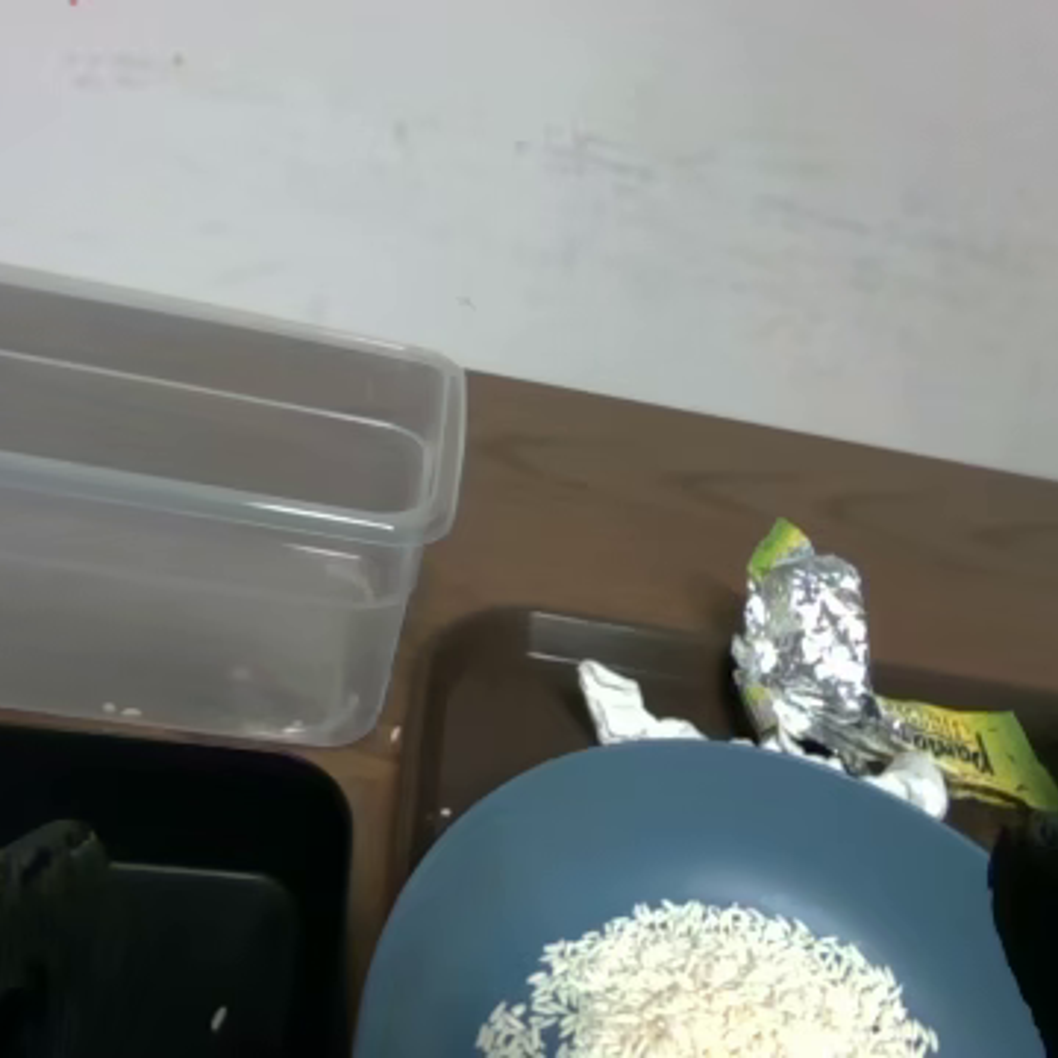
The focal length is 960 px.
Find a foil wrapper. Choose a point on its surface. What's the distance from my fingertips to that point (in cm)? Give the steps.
Where the fingertips would meet: pixel (539, 869), depth ≈ 9.5 cm
Foil wrapper: pixel (797, 650), depth ≈ 36.5 cm
Ahead = object depth − fingertip depth = 36.5 − 9.5 = 27.0 cm
Right of the fingertips ≈ 9.6 cm
Down from the fingertips ≈ 1.2 cm
Distance = √(ahead² + right² + down²) = √(27.0² + 9.6² + 1.2²) = 28.7 cm
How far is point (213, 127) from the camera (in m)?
0.531
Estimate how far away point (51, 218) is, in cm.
54.9
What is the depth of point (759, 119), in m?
0.548
